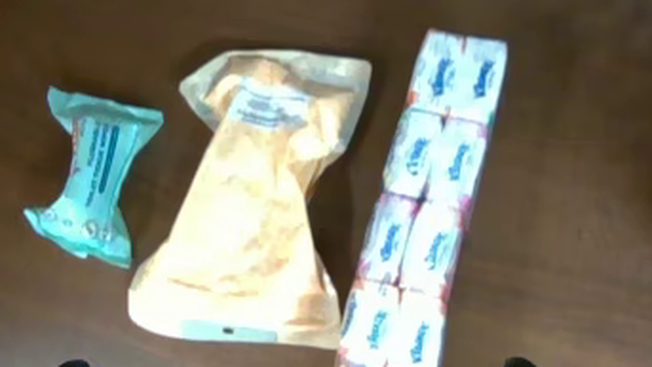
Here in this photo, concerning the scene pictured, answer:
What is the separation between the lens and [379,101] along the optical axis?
463 mm

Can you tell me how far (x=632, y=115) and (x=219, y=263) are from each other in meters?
0.307

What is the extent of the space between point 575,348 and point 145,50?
1.283ft

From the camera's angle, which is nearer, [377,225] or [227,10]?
[377,225]

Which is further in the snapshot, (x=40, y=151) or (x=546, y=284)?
(x=40, y=151)

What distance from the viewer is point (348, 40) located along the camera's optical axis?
1.558 ft

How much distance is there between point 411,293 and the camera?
14.36 inches

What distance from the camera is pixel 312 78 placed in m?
0.456

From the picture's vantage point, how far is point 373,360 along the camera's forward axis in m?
0.362

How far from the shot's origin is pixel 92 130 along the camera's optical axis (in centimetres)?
43.7

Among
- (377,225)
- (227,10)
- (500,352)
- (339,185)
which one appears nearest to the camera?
(377,225)

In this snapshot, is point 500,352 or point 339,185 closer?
point 500,352

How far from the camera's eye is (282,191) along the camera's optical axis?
16.83 inches

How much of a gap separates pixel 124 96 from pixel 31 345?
20.5 centimetres

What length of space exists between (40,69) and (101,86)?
0.058 m

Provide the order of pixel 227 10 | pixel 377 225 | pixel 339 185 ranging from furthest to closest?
pixel 227 10
pixel 339 185
pixel 377 225

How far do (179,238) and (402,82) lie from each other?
19.8cm

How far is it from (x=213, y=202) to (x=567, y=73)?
0.885ft

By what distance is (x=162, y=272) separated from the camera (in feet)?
1.392

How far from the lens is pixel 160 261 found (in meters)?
0.425

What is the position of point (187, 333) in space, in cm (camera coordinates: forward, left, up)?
(43.4, 9.8, -10.5)

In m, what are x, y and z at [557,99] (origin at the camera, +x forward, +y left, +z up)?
(0.445, -0.167, 0.060)

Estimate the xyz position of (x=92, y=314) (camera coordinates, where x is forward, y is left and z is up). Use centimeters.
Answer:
(46.5, 17.7, -9.9)
